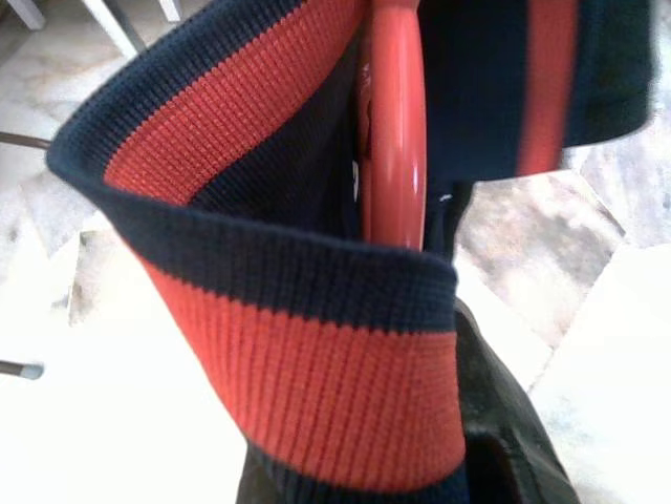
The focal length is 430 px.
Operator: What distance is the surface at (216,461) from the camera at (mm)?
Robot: ~630 mm.
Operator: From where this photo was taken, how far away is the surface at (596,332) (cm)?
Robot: ~70.1 cm.
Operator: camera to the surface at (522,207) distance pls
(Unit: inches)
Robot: ~32.3 in.
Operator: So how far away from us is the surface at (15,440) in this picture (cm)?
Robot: ~66.4 cm.
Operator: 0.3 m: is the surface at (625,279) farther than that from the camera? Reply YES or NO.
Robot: YES.
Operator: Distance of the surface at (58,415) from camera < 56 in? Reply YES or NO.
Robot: YES.
